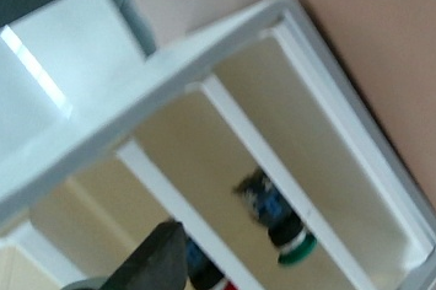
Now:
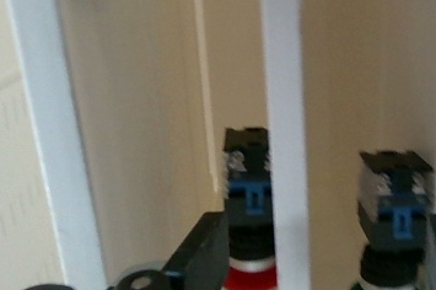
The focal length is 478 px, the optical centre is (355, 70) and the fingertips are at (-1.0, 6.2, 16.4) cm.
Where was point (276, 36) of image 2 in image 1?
[143, 171]
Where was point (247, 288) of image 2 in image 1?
out of view
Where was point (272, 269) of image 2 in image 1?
[227, 282]
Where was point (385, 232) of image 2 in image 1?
[269, 218]
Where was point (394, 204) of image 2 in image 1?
[263, 200]
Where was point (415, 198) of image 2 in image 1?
[270, 190]
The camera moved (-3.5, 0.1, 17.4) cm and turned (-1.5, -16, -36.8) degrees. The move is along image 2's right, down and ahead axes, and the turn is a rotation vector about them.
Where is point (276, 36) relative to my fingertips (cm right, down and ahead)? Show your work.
In image 1: (143, 171)
Lens distortion: small
Corrected for the turn = (143, 171) rotated by (1.5, 16, 36.8) degrees = (269, 56)
Disparity in y = 56 - 36 = 20 px
Pixels from centre = 56 - 70 = -14 px
Depth = (focal length × move down - pixels from centre × move ahead) / disparity = (478 × 0.1 - (-14) × 17.4) / 20 = (47.8 - (-243.6)) / 20 = 291.4 / 20 = 14.6 cm
Right of the camera = (x - centre x) × depth / focal length = (276 - 355) × 14.6 / 478 = -2.4 cm
Down from the camera = (y - centre y) × depth / focal length = (36 - 70) × 14.6 / 478 = -1.0 cm
Offset = (right, down, depth) - fingertips = (-2.4, -1.0, 14.6) - (-1.0, 6.2, 16.4) = (-1.4, -7.2, -1.8) cm
Between the fingers? no
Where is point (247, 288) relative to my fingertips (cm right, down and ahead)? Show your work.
In image 1: out of view, so can't triangulate
Estimated depth ≈ 23.0 cm
Right of the camera = (x - centre x) × depth / focal length = (247 - 355) × 23.0 / 478 = -5.2 cm
Down from the camera = (y - centre y) × depth / focal length = (288 - 70) × 23.0 / 478 = 10.5 cm
Offset = (right, down, depth) - fingertips = (-5.2, 10.5, 23.0) - (-1.0, 6.2, 16.4) = (-4.2, 4.3, 6.6) cm
Between the fingers? no
